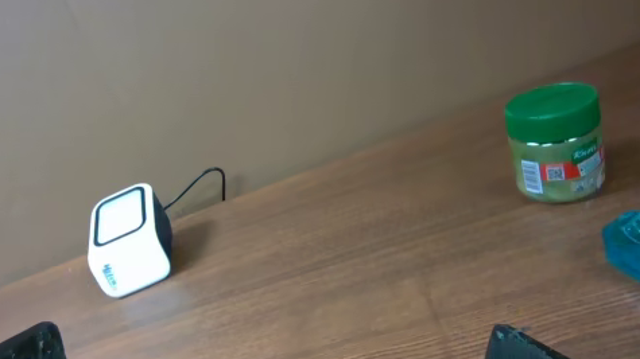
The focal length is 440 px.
Looking through the camera, pixel <571, 89> is about 38.2 cm away.
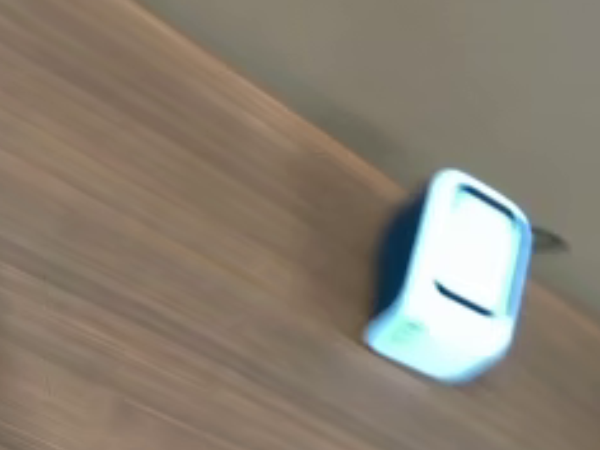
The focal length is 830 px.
Looking through the camera, pixel <136, 258> is about 50.7 cm away.
